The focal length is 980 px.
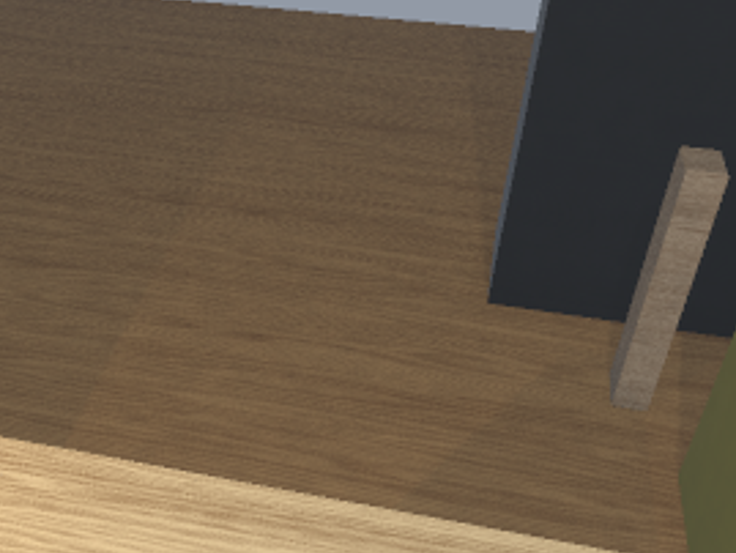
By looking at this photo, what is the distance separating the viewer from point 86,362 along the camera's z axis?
218.6 centimetres

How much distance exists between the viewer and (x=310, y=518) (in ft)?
1.787

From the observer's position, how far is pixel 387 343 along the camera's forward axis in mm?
2365

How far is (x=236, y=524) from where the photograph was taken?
1.753 ft

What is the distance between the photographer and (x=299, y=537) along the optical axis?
530 mm

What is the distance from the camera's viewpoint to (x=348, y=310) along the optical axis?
247.9cm

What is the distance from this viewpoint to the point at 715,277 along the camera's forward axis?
8.016ft
